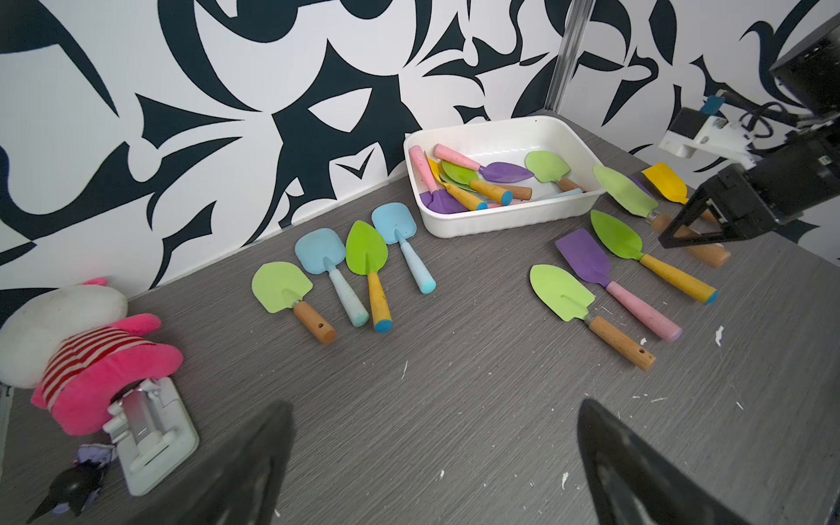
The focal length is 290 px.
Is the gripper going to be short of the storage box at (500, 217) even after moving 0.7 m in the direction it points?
No.

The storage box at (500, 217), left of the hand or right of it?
Right.

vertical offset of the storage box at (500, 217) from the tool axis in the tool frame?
0.084 m down.

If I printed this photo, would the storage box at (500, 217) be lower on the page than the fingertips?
No.

